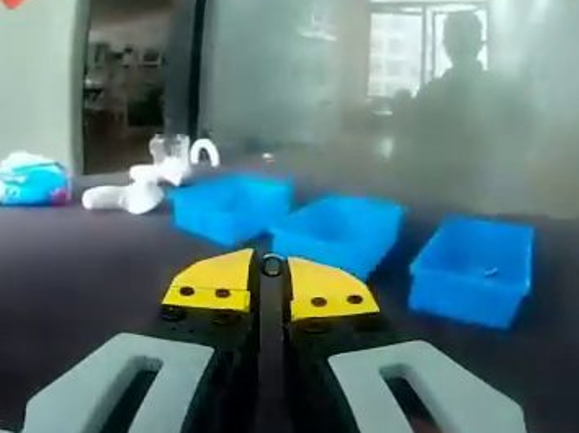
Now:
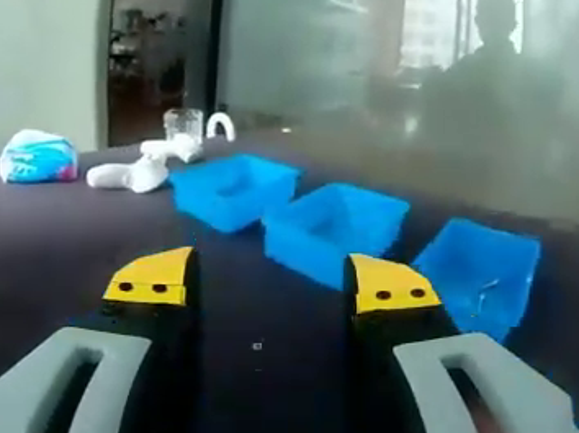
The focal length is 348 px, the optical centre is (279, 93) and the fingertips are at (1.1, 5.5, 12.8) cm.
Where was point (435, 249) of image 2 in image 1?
[435, 244]
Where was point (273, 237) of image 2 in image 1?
[283, 244]
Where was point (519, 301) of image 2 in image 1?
[521, 283]
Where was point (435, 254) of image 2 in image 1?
[436, 249]
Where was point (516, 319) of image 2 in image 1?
[520, 298]
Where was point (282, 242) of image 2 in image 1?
[293, 247]
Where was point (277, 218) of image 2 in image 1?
[282, 227]
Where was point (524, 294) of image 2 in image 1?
[525, 277]
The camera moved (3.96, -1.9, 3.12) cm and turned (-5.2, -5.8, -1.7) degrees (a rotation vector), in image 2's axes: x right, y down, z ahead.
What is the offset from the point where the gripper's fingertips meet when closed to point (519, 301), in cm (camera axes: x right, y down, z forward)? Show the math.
Same point in image 1: (521, 283)
Lens distortion: too large to triangulate
Depth ≈ 20.2 cm
Right of the camera ≈ 20.3 cm
Down from the camera ≈ 17.7 cm
From the fingertips = (right, down, depth) - fingertips = (20.3, 17.7, 20.2) - (1.1, 5.5, 12.8) = (19.2, 12.2, 7.4) cm
Between the fingers? no
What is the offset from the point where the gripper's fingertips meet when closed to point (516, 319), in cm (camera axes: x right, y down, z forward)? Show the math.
Same point in image 1: (520, 298)
Lens distortion: too large to triangulate
Depth ≈ 18.0 cm
Right of the camera ≈ 18.5 cm
Down from the camera ≈ 17.7 cm
From the fingertips = (right, down, depth) - fingertips = (18.5, 17.7, 18.0) - (1.1, 5.5, 12.8) = (17.4, 12.2, 5.2) cm
Between the fingers? no
